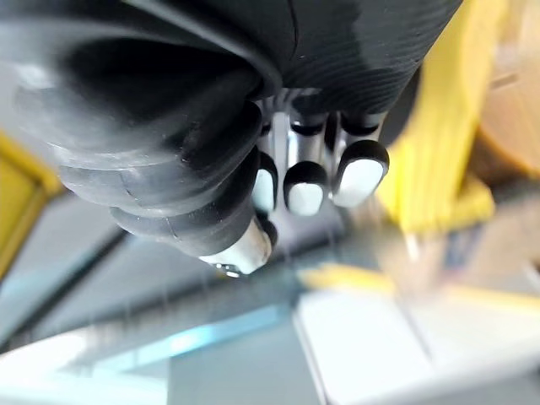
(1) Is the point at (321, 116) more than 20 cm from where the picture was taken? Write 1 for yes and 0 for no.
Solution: 0
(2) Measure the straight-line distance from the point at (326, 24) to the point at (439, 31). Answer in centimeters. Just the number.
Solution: 3.2
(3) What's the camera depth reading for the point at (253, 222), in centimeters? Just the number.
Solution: 11.7
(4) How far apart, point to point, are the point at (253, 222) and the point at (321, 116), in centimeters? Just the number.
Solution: 5.6
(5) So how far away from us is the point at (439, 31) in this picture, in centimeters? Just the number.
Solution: 6.4
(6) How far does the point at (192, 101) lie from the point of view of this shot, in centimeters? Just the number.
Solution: 5.0
